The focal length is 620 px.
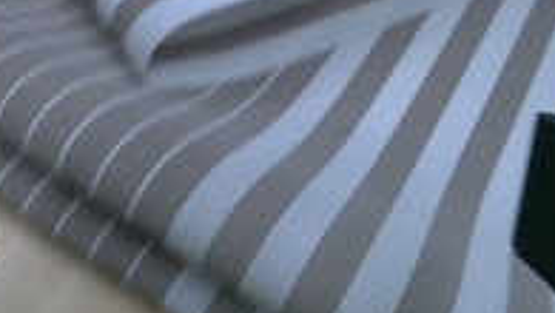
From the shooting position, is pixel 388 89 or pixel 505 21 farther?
pixel 505 21

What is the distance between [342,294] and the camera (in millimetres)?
157

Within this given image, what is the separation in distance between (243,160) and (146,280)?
0.04 metres

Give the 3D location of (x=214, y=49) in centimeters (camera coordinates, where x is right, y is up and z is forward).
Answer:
(-2.4, 4.0, 22.7)

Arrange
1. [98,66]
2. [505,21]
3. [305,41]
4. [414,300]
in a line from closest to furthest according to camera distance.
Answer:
[414,300] → [98,66] → [305,41] → [505,21]

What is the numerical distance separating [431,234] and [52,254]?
11.0cm

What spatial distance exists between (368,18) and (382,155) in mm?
72

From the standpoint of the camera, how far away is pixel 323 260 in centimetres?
16.0

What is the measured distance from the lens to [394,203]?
18.9cm

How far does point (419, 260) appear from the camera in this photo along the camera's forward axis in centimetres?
16.8

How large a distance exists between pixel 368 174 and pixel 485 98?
66mm

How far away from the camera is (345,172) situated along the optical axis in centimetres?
19.6

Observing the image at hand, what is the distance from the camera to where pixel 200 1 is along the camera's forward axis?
8.36 inches

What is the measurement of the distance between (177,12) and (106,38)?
0.03 m

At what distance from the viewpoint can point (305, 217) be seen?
16.8 cm

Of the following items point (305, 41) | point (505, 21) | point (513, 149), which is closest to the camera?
point (513, 149)

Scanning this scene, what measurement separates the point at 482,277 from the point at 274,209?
0.187 ft

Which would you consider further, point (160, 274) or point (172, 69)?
point (172, 69)

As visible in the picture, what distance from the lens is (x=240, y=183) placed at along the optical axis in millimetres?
172

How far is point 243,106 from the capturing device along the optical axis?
0.21 meters

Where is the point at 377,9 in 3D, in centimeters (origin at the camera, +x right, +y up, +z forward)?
(4.1, 6.1, 25.9)

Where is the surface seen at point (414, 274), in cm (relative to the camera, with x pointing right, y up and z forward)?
(3.4, -2.9, 16.5)

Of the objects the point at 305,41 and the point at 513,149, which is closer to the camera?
the point at 513,149
